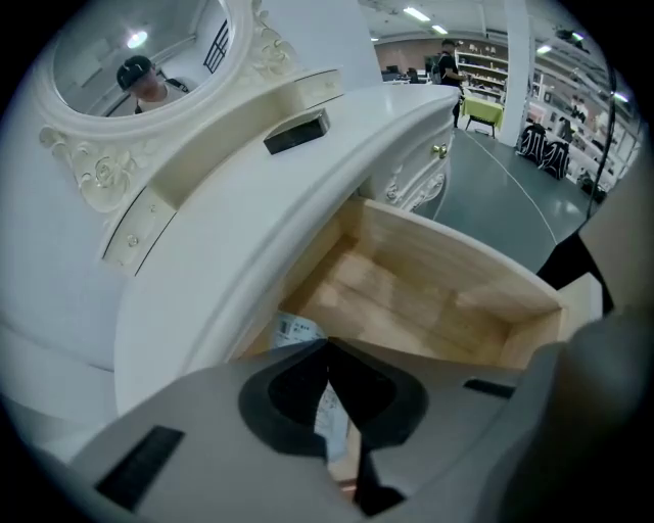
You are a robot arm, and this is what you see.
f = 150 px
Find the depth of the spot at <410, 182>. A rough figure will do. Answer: approximately 9 in
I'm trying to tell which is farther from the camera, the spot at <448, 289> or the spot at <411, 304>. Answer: the spot at <411, 304>
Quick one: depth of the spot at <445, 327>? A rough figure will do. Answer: approximately 5 in
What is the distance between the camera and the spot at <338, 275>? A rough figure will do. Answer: approximately 8 in
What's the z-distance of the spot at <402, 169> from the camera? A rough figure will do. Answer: approximately 7 in
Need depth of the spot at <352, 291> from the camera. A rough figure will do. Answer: approximately 8 in
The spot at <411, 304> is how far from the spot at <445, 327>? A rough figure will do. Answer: approximately 2 in
